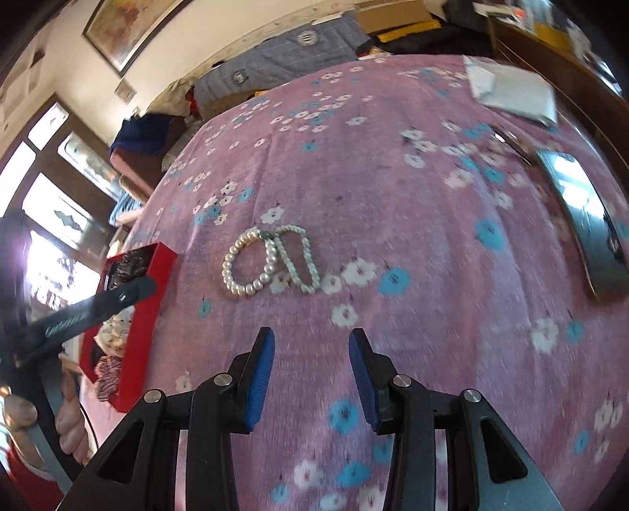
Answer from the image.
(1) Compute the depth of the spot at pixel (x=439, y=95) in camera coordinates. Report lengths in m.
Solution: 0.241m
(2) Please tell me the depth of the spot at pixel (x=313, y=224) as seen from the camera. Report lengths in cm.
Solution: 22.4cm
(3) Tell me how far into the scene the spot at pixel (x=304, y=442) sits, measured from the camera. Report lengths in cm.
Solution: 13.7cm
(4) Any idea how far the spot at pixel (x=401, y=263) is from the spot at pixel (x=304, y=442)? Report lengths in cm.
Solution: 14.8cm
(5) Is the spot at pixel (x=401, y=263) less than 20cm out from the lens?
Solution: Yes
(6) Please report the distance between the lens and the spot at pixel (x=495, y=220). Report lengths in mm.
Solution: 148mm
